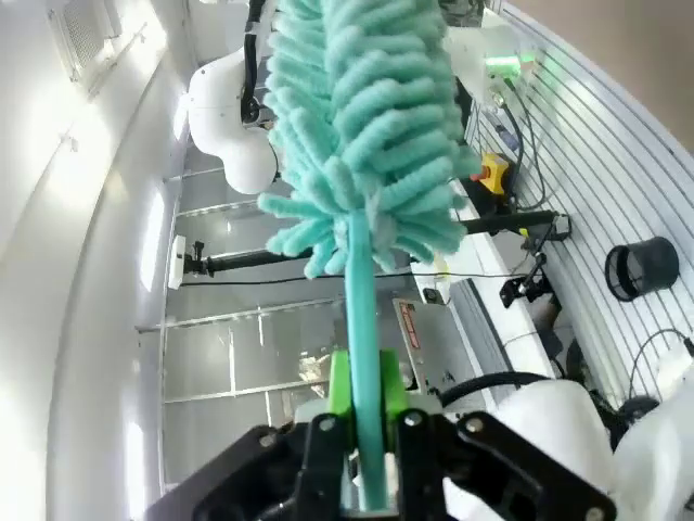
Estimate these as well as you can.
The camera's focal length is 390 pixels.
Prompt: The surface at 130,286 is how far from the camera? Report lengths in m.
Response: The depth is 2.617 metres.

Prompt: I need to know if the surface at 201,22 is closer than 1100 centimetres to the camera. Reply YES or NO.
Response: YES

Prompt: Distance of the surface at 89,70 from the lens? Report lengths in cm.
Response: About 206.1 centimetres.

